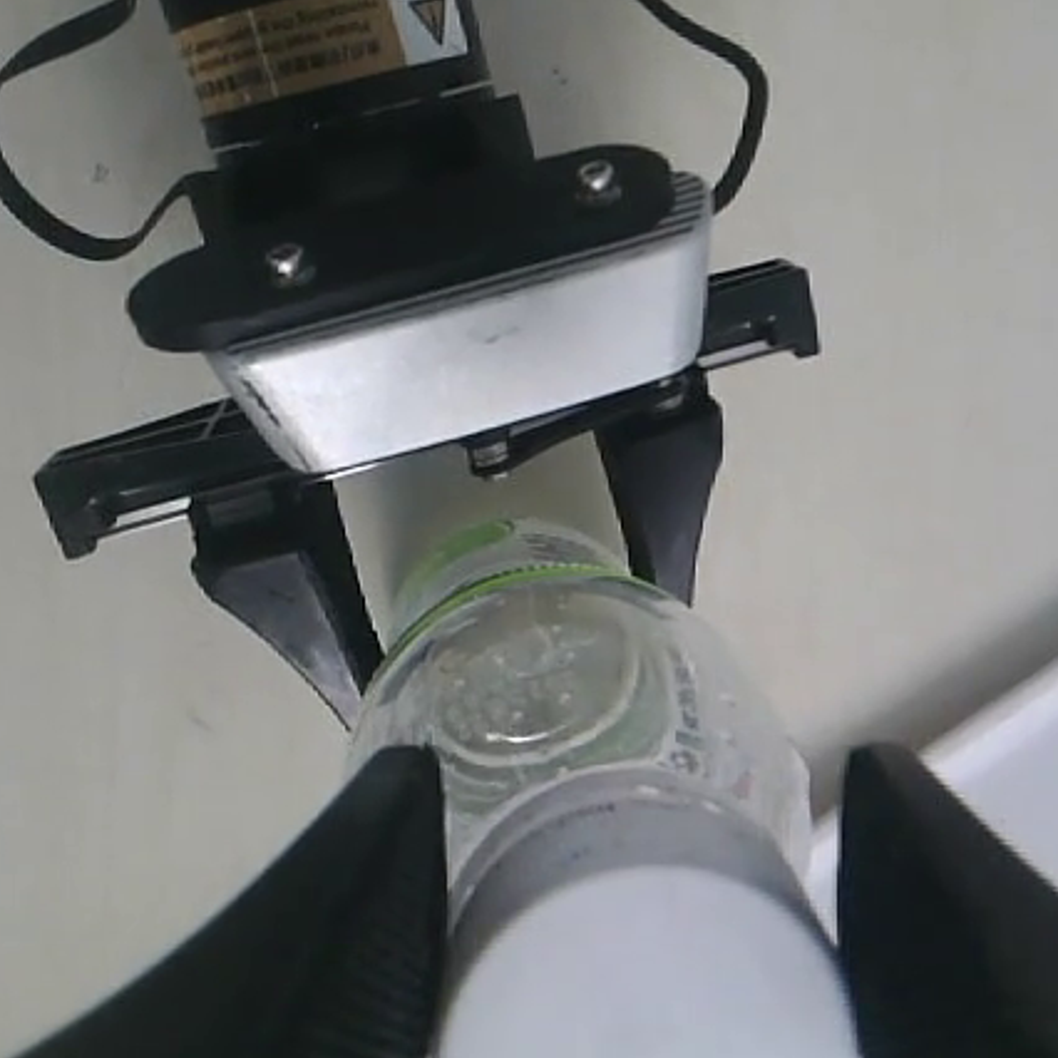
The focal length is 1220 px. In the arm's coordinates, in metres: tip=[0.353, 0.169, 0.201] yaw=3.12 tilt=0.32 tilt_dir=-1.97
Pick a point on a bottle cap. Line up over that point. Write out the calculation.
Bottle cap: at (637, 992)
Spot straight below the gripper: (647, 841)
Offset right in the image ≈ -0.004 m
Offset up in the image ≈ -0.004 m
Image right, in the arm's axes = (cos(yaw), sin(yaw)) = (cos(3.12), sin(3.12)) = (-1.000, 0.022)
Image up, in the arm's axes = (-sin(yaw), cos(yaw)) = (-0.022, -1.000)
Move = offset right · image right + offset up · image up = -0.004 · (-1.000, 0.022) + (-0.004) · (-0.022, -1.000) = (0.004, 0.004) m
New position = tip + move = (0.353, 0.169) + (0.004, 0.004) = (0.357, 0.173) m
Distance to move = √(0.004² + 0.004²) = 0.006 m
Already lined up (within 0.02 m)? 0.006 < 0.02, so yes
